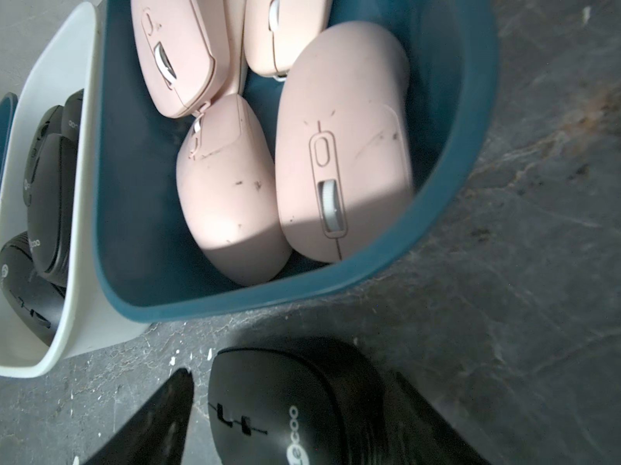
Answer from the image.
> Please identify which of the floor at (536, 282) and the spot at pixel (156, 156) is nearest the camera.
the floor at (536, 282)
> What distance separates the spot at pixel (587, 52) from the camera? Measure in millimetres.
102 mm
> Give me the depth of the spot at pixel (532, 23). Measure in millimetres.
110 mm
> how far the floor at (536, 282) from the spot at pixel (52, 322)
Measure in millimetres.
281 mm
> Quick one: depth of the spot at pixel (52, 322)? Measure in millimetres.
175 mm
> How far away does the spot at pixel (535, 259) sit from the point where this was shot? Measure in millimetres.
100 mm
> Is the separation between the spot at pixel (133, 307) and the camera under 64 mm? Write 1 for yes and 0 for no.
0
> What distance separates the spot at pixel (540, 19) from the camera? Measure in millimetres.
109 mm
